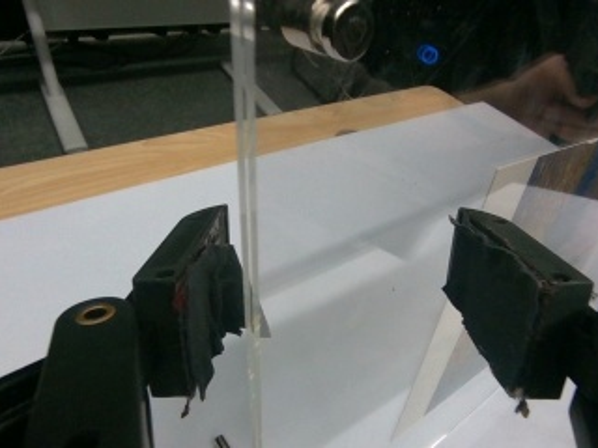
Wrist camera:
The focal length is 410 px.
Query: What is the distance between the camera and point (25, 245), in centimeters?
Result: Point (25, 245) sits about 29.4 centimeters away.
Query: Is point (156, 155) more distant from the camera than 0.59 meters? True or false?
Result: False.
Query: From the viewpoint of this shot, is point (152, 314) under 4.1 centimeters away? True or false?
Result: False.
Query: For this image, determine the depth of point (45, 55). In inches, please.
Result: Close to 55.7 inches.
